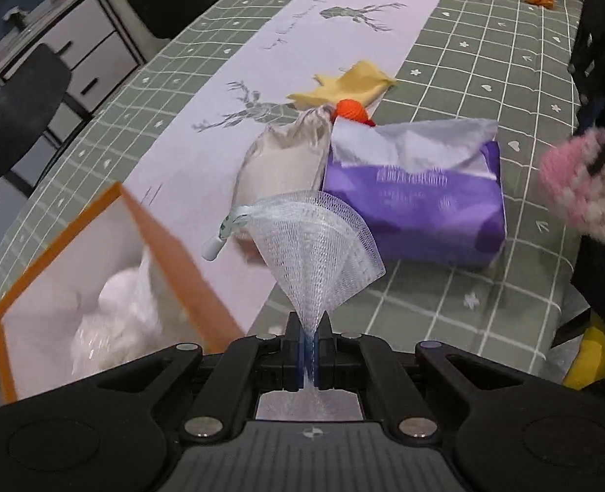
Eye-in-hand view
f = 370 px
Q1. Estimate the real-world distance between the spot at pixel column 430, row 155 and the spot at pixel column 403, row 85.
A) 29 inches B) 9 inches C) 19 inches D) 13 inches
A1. B

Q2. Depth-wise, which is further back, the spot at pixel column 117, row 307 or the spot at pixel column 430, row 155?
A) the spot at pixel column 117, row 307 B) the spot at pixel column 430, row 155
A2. A

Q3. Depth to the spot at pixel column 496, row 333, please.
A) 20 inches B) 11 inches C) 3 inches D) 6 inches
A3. B

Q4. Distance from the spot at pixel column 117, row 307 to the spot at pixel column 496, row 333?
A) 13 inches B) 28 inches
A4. A

